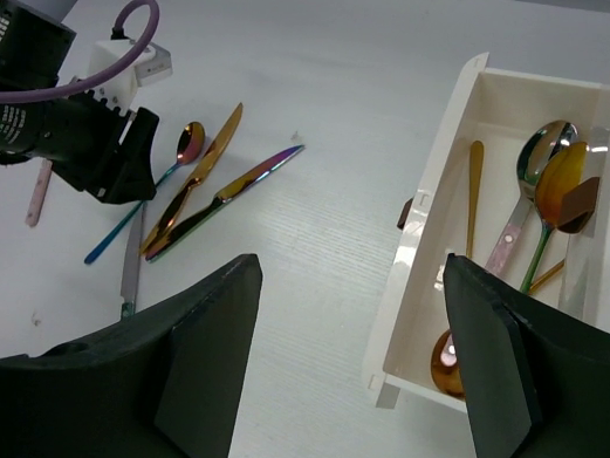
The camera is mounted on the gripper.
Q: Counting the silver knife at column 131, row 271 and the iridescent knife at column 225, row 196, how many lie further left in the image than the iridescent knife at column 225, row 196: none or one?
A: One.
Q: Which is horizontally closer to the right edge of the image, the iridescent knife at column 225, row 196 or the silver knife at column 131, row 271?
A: The iridescent knife.
